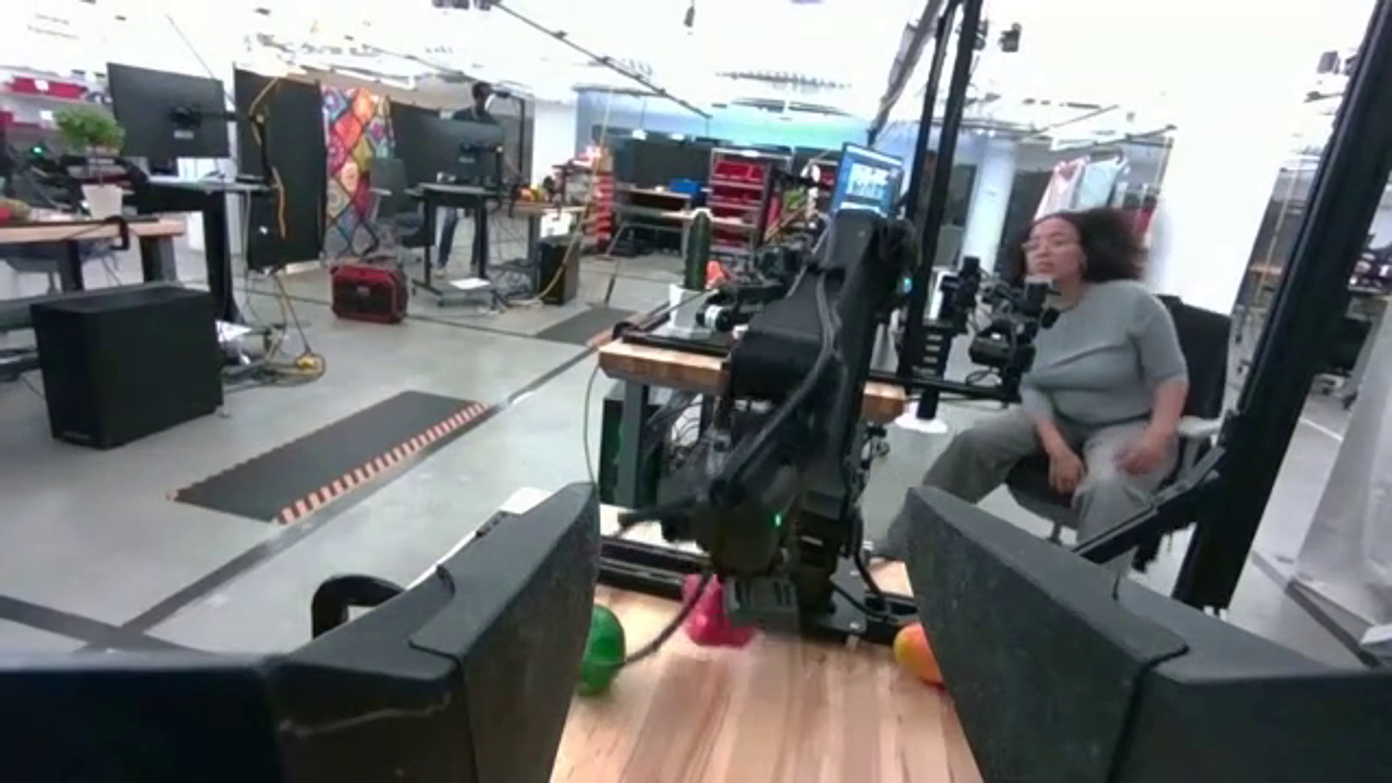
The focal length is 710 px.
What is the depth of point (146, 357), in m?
3.04
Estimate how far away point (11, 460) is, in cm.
275.2
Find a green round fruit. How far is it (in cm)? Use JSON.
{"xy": [605, 649], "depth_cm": 62.2}
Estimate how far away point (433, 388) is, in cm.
411.5
